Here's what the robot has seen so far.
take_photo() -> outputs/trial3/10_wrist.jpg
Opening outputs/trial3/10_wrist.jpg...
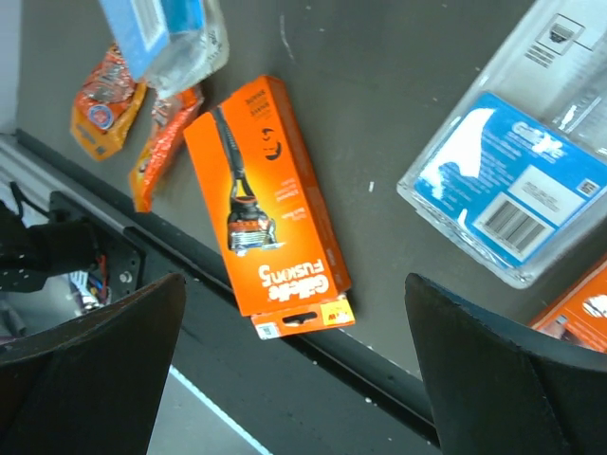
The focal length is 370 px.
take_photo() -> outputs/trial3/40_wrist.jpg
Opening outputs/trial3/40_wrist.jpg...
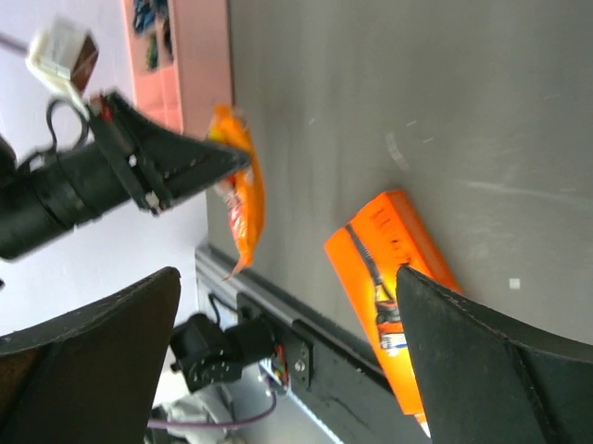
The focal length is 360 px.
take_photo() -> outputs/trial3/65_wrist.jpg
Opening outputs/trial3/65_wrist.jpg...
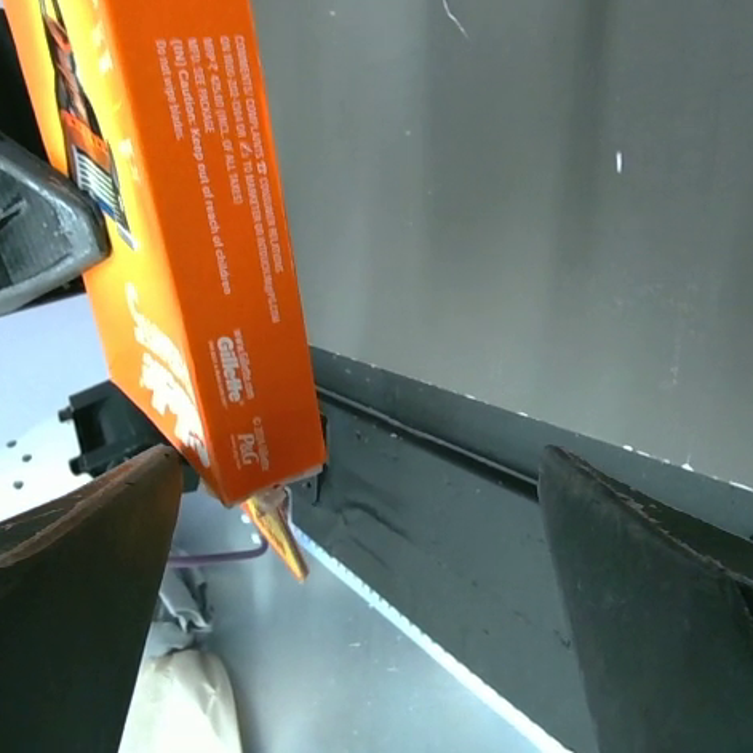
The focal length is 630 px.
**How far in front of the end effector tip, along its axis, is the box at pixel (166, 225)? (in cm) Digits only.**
0.7

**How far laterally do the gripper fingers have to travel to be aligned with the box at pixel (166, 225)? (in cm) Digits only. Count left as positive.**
3.1

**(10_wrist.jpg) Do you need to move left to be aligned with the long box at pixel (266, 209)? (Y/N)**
Y

